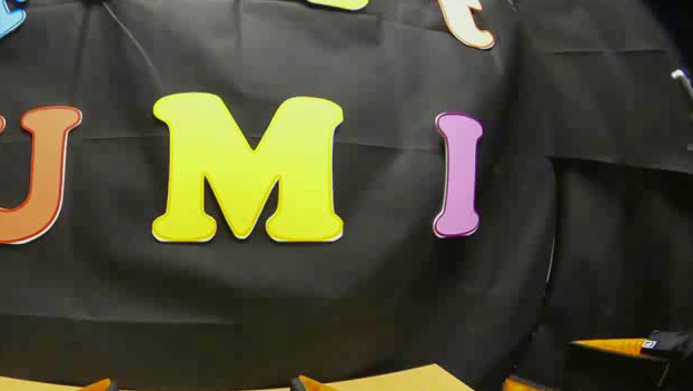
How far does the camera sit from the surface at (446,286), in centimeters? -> The distance between the lens and the surface at (446,286) is 76.1 centimeters.
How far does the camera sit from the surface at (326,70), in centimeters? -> The distance between the lens and the surface at (326,70) is 71.2 centimeters.
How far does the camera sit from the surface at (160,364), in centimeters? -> The distance between the lens and the surface at (160,364) is 51.8 centimeters.
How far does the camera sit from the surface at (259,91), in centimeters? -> The distance between the lens and the surface at (259,91) is 64.5 centimeters.
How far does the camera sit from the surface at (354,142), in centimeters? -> The distance between the lens and the surface at (354,142) is 70.6 centimeters.
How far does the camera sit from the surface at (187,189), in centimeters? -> The distance between the lens and the surface at (187,189) is 56.7 centimeters.
